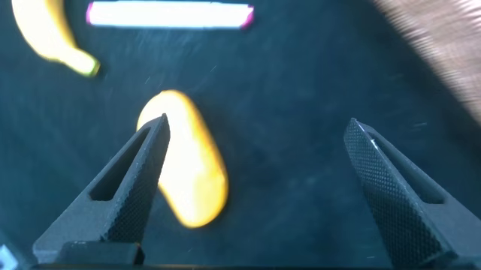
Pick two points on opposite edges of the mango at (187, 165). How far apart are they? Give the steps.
Physical size: about 11.8 cm
Edges: (154, 96), (213, 219)
Apparent size = sqrt((213 - 154)^2 + (219 - 96)^2) = 136 px
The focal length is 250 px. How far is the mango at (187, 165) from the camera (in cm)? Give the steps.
Depth = focal length * physical size / apparent size = 250 * 11.8 / 136 = 21.7 cm
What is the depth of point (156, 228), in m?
0.26
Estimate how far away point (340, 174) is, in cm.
22.2
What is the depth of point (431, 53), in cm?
19.6
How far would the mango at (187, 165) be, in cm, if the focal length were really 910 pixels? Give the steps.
Depth = focal length * physical size / apparent size = 910 * 11.8 / 136 = 79.0 cm
